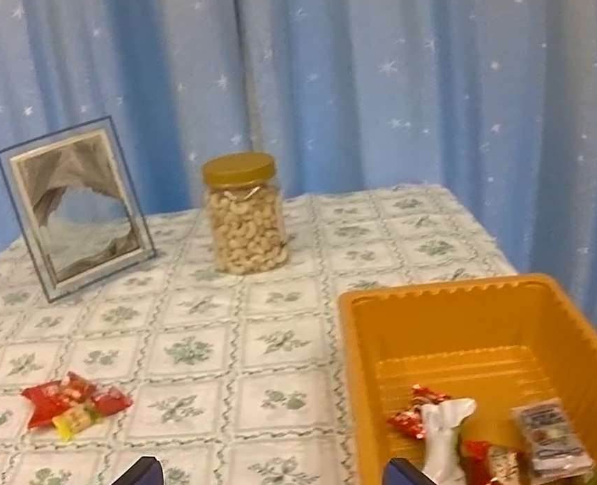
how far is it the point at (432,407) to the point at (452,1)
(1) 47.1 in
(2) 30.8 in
(2) 30.8 in
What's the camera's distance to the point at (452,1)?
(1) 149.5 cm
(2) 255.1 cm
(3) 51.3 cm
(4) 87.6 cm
(4) 87.6 cm
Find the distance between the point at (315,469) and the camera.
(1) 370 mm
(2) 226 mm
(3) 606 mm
(1) 370 mm
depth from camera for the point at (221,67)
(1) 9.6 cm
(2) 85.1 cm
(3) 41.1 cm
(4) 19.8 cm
(2) 85.1 cm
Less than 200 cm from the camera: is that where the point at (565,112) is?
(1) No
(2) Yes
(2) Yes
